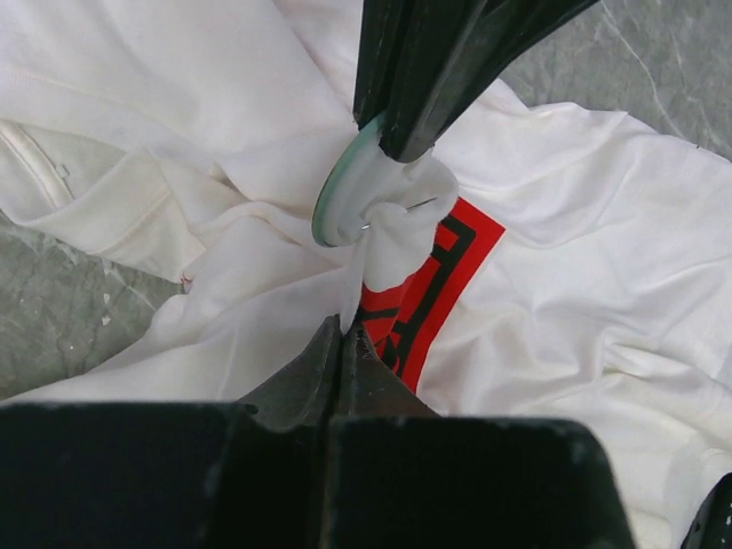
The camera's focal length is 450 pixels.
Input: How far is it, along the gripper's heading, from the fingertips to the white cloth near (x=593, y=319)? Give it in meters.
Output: 0.066 meters
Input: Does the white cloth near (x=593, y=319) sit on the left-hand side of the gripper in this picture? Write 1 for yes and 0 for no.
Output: 0
